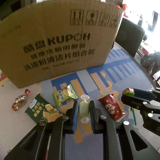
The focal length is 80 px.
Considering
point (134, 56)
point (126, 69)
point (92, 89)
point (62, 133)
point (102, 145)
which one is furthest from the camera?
point (134, 56)

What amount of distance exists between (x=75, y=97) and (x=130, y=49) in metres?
0.604

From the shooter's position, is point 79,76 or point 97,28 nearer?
point 97,28

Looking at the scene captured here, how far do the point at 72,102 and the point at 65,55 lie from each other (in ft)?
0.280

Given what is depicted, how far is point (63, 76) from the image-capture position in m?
0.168

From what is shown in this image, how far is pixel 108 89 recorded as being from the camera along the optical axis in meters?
0.155

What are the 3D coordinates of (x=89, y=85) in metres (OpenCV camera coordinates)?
(0.020, 0.011, 0.159)

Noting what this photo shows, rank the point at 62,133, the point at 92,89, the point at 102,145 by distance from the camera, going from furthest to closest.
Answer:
the point at 92,89 > the point at 102,145 > the point at 62,133

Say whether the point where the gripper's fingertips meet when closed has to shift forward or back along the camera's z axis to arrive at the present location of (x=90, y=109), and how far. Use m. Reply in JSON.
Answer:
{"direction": "back", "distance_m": 0.026}

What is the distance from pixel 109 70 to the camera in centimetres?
18.6

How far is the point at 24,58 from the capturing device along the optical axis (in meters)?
0.091

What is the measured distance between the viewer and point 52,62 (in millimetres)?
125

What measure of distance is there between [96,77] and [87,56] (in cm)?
5.3

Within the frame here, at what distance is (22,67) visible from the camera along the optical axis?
0.102 metres

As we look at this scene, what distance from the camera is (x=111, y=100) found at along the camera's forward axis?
12.2 centimetres

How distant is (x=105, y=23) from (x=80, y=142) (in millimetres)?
198

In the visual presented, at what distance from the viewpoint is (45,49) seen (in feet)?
0.320

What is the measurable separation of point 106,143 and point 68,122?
47 mm

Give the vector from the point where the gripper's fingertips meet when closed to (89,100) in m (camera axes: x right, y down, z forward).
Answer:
(0.012, -0.002, 0.012)

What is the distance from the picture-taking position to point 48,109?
114mm

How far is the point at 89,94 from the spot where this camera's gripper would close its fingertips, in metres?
0.026

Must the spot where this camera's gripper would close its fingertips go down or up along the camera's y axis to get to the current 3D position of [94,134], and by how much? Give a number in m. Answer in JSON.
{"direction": "down", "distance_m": 0.053}

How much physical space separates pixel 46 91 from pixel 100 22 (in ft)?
0.521

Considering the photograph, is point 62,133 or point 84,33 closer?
point 62,133

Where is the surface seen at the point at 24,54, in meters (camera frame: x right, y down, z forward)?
(-0.083, -0.039, 0.086)

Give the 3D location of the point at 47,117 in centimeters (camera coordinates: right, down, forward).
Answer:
(-5.5, 6.1, 10.7)

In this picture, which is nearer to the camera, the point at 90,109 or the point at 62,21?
the point at 62,21
